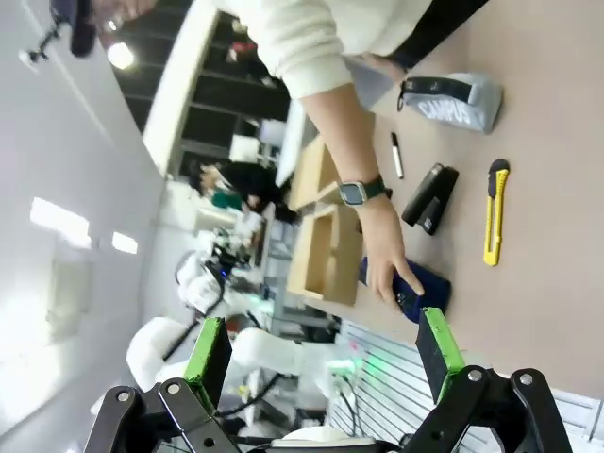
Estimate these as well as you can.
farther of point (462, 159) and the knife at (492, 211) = point (462, 159)
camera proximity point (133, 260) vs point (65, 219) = point (65, 219)
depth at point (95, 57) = 234 centimetres
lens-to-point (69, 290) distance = 269 centimetres
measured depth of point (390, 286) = 54 centimetres
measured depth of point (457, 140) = 54 centimetres
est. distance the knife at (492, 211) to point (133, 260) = 527 centimetres
